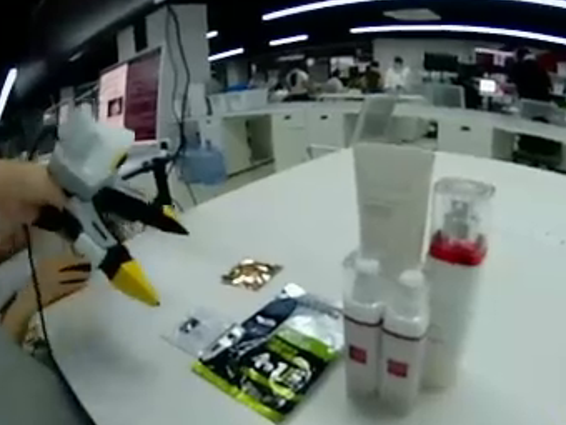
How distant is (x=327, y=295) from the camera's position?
38.5 centimetres

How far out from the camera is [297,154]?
3.090m

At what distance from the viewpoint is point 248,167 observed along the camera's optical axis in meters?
4.128

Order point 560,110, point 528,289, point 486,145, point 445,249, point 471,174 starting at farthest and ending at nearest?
point 560,110 → point 486,145 → point 471,174 → point 528,289 → point 445,249

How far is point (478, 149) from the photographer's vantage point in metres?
2.072

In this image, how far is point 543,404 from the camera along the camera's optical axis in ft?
0.624

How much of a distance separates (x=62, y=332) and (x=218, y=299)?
23.1cm

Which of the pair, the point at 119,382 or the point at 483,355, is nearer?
the point at 483,355

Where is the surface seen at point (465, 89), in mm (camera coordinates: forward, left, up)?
(3546, -2030, 1558)

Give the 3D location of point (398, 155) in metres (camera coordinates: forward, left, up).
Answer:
(0.217, -0.073, 0.039)

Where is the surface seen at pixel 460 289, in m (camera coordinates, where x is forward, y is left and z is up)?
(0.203, -0.115, -0.047)

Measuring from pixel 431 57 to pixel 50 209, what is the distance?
18.112 ft

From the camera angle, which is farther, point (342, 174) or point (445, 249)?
point (342, 174)

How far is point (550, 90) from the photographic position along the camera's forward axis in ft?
9.588

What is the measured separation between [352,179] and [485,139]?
67.94 inches

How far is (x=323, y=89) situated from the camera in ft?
16.831

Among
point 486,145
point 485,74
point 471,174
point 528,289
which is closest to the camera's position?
point 528,289

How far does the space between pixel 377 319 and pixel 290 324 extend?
0.497 ft

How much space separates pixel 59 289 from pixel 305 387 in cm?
44.1

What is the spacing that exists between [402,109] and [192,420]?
9.365ft

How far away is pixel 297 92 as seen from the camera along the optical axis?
16.260 ft

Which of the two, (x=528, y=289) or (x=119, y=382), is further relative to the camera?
(x=528, y=289)

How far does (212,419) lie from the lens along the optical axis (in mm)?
241
